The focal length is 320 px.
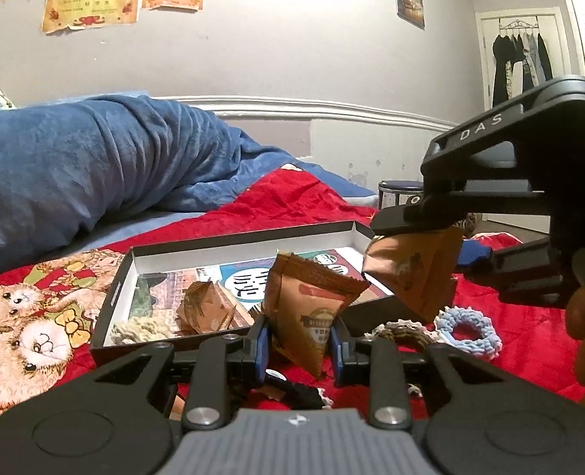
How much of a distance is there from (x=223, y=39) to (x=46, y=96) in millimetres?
732

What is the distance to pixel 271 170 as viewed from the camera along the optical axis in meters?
0.857

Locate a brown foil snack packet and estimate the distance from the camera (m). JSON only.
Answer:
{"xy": [313, 312], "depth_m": 0.125}

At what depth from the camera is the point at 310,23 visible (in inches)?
51.82

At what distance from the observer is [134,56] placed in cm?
95.0

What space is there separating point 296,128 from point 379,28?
35.31 inches

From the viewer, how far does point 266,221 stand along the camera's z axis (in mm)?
636

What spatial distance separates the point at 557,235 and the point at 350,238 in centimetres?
37.9

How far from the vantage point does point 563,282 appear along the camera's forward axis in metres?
0.123

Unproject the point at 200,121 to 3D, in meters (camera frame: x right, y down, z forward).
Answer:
(-0.233, -0.293, 0.758)

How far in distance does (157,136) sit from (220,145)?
0.228 m

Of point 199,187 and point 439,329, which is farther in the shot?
point 199,187

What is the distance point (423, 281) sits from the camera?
166mm

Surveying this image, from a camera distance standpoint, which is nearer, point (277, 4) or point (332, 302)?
point (332, 302)

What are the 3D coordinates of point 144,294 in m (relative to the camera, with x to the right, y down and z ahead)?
(-0.169, 0.064, 0.335)

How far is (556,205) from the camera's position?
3.71 inches

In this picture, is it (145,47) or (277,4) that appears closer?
(145,47)

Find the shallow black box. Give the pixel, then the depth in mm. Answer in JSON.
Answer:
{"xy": [106, 312], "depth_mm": 252}

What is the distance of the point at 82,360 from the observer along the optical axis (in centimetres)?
22.8
